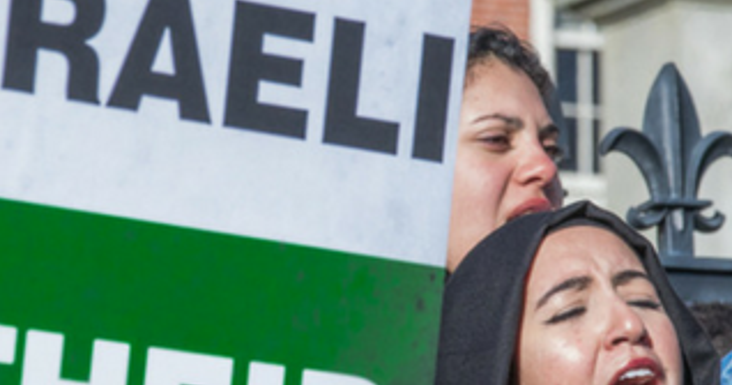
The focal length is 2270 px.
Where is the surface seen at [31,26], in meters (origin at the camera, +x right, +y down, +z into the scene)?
(-0.36, -0.18, 2.47)

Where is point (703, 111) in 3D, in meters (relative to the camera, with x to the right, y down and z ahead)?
(1.16, -0.28, 7.80)

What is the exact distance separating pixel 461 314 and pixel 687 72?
4.59 meters

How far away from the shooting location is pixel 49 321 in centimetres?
244

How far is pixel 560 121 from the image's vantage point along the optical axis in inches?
166

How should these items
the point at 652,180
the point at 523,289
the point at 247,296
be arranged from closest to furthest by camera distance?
the point at 247,296 < the point at 523,289 < the point at 652,180

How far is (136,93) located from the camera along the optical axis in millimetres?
2497

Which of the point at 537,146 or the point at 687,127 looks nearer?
the point at 537,146

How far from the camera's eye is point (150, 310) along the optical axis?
2482mm

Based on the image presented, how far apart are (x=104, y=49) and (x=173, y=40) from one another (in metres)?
0.08

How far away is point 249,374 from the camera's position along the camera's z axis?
8.18 feet

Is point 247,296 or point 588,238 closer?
point 247,296

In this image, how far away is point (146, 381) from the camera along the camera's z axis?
246cm

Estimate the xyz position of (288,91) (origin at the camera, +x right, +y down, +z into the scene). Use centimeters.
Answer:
(-9, -11, 256)

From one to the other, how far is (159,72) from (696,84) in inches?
215

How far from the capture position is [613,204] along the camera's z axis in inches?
281

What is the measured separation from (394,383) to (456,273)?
3.09ft

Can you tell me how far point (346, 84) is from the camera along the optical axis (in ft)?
8.47

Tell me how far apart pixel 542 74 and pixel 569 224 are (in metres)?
0.73

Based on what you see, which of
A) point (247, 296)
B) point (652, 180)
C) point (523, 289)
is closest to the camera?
point (247, 296)

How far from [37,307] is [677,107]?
11.1 feet

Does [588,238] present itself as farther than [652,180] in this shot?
No

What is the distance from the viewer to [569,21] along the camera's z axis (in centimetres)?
1594
